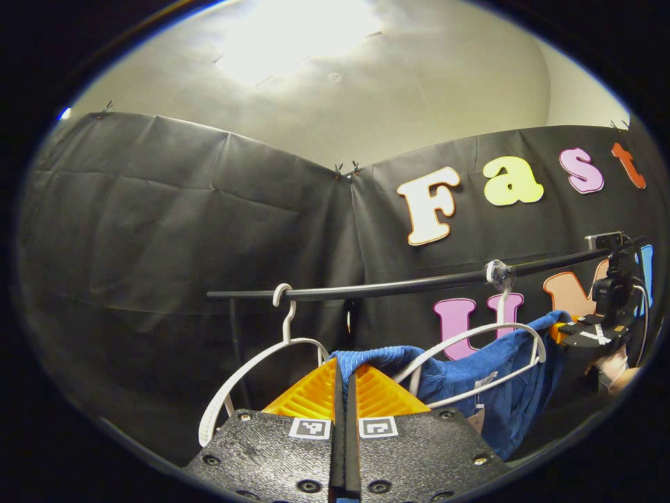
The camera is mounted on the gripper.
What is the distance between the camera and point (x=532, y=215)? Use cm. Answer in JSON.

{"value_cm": 52.1}

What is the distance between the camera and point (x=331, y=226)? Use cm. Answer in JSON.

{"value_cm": 93.9}

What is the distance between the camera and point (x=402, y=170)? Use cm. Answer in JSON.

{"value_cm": 92.3}

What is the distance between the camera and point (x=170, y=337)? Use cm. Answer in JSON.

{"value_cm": 41.5}

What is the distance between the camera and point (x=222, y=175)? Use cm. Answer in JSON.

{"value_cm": 63.6}

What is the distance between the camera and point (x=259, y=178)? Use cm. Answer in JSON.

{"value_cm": 74.1}

